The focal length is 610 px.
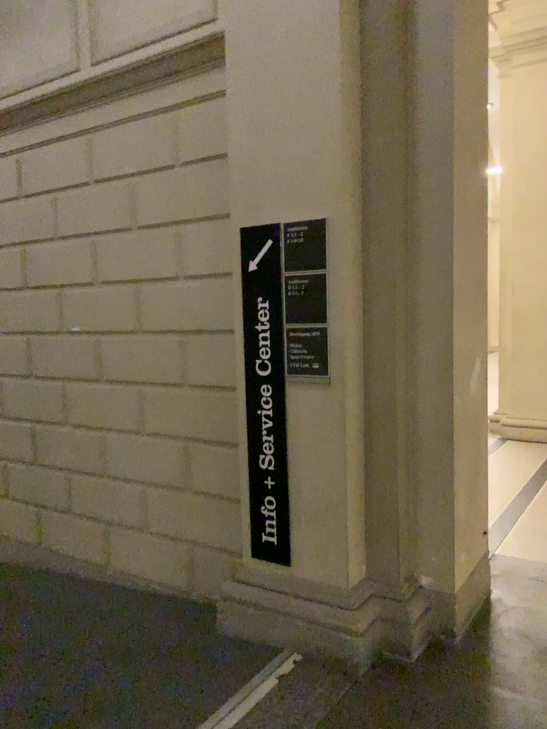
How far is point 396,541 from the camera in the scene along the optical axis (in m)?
2.67

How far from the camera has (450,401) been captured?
2.55 m

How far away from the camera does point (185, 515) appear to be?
3195 mm

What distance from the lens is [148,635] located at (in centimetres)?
283

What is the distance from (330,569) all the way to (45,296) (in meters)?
2.37

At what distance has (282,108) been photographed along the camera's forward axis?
2.51m

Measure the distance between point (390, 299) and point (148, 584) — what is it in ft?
6.91

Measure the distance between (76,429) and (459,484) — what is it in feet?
7.35

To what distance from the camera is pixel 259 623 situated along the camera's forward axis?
8.68ft

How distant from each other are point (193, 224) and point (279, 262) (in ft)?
2.19

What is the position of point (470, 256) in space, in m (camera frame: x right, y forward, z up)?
(0.84, 2.56, 0.42)

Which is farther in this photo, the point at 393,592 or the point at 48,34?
the point at 48,34

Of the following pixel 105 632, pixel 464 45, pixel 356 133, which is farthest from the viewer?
pixel 105 632

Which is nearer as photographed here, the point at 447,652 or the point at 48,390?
the point at 447,652

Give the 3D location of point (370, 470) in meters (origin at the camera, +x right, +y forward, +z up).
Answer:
(0.43, 2.63, -0.49)

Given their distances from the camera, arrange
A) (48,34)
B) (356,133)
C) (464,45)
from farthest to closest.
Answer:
(48,34)
(464,45)
(356,133)

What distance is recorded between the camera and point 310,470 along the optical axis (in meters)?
2.54

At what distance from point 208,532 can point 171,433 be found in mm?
550

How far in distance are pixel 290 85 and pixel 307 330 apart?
1.01 meters

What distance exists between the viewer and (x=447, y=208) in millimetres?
2541

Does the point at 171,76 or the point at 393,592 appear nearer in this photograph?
the point at 393,592

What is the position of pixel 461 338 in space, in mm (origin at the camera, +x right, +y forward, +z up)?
(798, 2553, 74)

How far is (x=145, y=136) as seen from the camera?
3158 millimetres
